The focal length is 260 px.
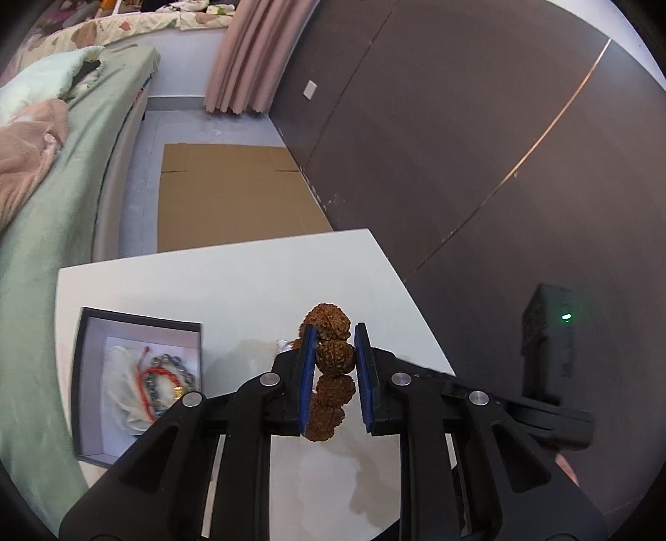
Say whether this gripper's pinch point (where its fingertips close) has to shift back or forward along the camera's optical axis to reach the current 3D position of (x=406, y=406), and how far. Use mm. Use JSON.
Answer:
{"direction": "back", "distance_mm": 65}

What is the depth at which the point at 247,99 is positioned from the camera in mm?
1250

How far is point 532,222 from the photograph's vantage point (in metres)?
0.460

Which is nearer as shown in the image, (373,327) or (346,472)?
(346,472)

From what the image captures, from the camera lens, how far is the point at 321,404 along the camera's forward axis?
0.380ft

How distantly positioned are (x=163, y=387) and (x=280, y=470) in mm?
123

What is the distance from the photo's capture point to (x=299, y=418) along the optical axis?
65 millimetres

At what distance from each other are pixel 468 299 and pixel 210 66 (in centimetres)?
172.6

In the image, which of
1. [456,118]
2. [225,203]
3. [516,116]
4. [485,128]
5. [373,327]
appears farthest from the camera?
[225,203]

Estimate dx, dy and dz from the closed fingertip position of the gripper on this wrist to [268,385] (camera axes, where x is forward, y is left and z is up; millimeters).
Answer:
(-56, 21, -3)

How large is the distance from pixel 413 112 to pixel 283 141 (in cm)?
91.5

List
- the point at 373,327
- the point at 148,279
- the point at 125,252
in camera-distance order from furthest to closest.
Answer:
the point at 125,252
the point at 373,327
the point at 148,279

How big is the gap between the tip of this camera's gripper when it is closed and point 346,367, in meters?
0.020

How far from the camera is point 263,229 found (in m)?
0.921

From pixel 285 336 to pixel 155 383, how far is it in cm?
13.8

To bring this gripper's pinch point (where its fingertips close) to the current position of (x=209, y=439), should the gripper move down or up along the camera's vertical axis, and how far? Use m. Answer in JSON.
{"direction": "down", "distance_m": 0.019}

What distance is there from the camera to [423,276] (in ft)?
2.465

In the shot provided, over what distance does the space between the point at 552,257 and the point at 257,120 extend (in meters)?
1.681

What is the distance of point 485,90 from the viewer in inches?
18.59

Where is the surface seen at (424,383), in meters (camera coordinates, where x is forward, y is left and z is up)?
(0.075, -0.030, -0.038)

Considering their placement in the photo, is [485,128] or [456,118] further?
[456,118]

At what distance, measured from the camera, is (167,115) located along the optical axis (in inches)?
43.20

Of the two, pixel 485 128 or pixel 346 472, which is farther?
pixel 485 128

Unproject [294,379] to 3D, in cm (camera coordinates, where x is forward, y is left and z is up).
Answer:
(8.0, 1.3, -3.8)

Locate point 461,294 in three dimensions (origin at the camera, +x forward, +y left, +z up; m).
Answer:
(0.647, -0.356, -0.078)

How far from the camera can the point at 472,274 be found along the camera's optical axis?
0.614 metres

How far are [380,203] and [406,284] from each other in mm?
290
